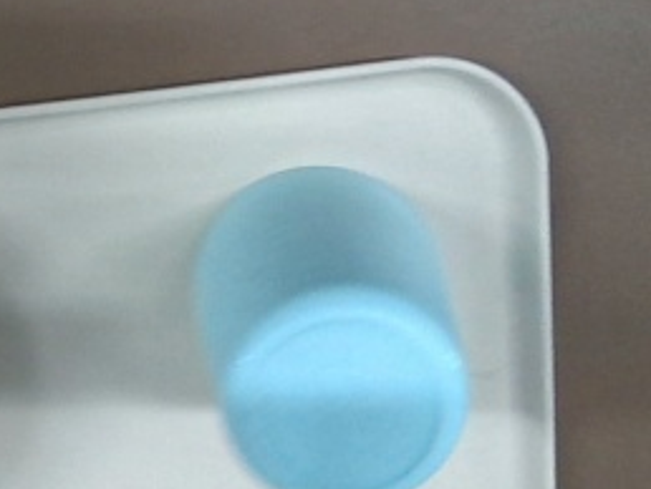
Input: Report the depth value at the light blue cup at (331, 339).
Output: 220 mm
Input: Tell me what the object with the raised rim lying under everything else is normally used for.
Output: holding or carrying items
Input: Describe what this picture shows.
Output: A light blue cup sits upside down near the rounded corner of a white tray on a brown surface.
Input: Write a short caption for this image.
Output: Upside-down blue cup on a white tray
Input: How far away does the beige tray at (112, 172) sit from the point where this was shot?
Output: 286 mm
